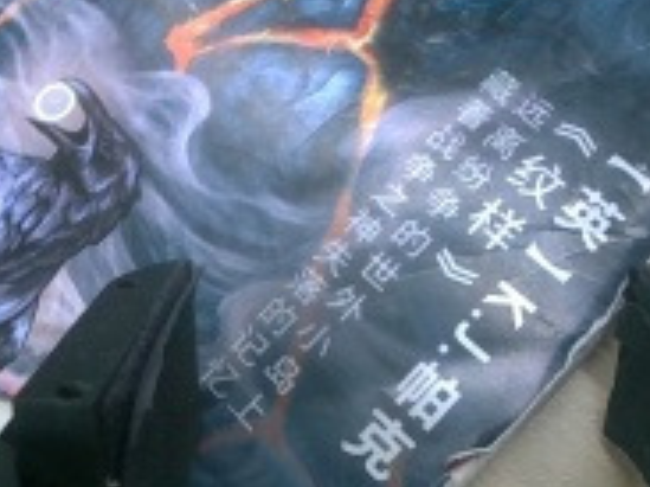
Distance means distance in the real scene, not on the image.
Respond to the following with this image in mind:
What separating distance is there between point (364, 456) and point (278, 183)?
0.042m

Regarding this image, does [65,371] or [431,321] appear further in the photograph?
[431,321]

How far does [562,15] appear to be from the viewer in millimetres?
120

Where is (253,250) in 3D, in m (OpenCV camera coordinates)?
(-0.010, 0.001, 0.114)

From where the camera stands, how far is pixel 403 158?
11.5 centimetres

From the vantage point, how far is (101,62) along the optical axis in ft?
0.427

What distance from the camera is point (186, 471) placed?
0.087 meters

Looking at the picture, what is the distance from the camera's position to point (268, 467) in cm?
9.7

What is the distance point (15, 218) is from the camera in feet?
0.400

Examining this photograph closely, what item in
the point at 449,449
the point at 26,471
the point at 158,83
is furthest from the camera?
the point at 158,83

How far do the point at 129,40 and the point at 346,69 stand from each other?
0.124 ft

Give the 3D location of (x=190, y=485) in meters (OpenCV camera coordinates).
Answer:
(-0.016, 0.029, 0.091)

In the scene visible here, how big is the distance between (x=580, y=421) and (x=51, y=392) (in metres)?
0.072

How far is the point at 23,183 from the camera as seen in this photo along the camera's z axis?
0.124 metres

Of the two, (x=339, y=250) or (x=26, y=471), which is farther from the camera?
(x=339, y=250)

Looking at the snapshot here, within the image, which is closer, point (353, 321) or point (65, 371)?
point (65, 371)

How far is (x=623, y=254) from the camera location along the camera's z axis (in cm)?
10.5

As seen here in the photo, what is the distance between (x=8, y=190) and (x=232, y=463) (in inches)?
2.36

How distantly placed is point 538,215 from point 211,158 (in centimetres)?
5.0

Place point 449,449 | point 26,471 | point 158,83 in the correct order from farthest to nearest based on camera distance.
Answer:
point 158,83, point 449,449, point 26,471

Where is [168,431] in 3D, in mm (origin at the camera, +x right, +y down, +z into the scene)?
(-16, 20, 80)

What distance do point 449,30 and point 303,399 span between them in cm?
6.2

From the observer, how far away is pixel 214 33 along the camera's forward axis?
0.421 feet
